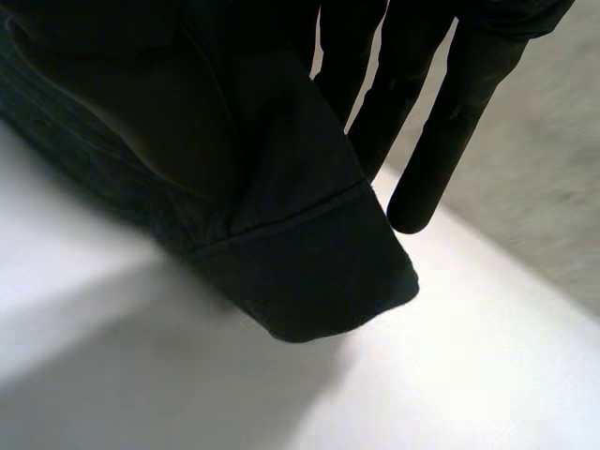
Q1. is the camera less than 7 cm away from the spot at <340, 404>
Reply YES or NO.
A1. NO

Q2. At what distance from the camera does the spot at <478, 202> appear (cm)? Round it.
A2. 53

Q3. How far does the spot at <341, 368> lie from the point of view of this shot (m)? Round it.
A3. 0.16

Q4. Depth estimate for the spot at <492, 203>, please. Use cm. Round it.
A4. 53

